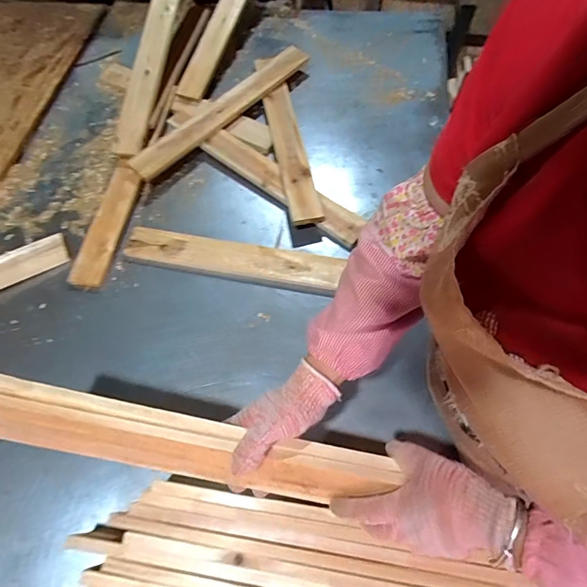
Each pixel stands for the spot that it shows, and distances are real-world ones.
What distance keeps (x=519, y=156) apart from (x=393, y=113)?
2.227 ft

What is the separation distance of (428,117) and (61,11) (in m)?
1.02

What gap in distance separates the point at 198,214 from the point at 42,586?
60.1cm

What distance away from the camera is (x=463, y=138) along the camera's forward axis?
292 millimetres

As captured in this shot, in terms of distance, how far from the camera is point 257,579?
1.500ft

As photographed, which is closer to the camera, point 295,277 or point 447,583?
point 447,583

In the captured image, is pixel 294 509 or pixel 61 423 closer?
pixel 61 423

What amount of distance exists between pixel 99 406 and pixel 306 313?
0.35 m

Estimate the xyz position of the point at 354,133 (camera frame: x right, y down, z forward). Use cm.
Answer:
(12.9, -33.9, 81.6)

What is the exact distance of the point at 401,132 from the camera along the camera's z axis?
0.81 metres

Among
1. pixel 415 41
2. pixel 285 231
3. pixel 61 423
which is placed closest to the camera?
pixel 61 423

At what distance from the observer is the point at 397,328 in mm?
429

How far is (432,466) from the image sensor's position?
1.300 ft

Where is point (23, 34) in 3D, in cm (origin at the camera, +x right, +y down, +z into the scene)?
(-72.1, -69.2, 101.3)

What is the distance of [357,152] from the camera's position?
2.613 ft

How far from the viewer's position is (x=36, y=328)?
65.7 centimetres

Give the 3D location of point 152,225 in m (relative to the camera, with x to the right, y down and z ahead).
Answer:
(-0.274, -0.133, 0.750)

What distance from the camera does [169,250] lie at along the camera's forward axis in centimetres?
71.1

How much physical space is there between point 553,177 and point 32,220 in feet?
2.83

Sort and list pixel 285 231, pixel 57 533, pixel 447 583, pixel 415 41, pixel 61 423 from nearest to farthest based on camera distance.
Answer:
pixel 61 423, pixel 447 583, pixel 57 533, pixel 285 231, pixel 415 41

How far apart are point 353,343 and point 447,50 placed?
0.79 metres

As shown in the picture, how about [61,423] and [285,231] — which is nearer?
[61,423]

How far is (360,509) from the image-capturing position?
1.341 ft
